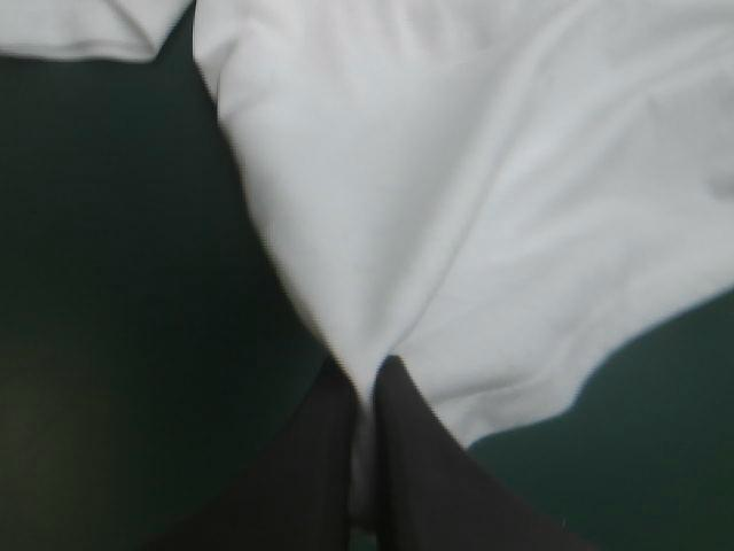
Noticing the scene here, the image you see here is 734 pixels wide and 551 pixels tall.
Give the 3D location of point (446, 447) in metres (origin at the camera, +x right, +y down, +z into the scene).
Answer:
(0.012, 0.029, 0.082)

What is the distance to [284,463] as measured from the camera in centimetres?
7.7

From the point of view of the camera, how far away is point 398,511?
0.066m

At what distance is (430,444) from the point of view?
0.082 meters

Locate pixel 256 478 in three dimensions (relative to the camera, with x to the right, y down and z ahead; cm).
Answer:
(-1.4, 3.0, 7.3)

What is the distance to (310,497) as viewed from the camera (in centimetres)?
6.9

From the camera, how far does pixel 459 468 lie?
0.076 metres

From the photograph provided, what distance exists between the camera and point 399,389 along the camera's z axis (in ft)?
0.325

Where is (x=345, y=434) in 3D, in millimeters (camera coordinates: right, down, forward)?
(-3, 29, 88)

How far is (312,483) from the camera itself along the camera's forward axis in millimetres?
72

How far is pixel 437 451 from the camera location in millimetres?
80

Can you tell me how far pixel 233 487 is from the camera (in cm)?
7.2
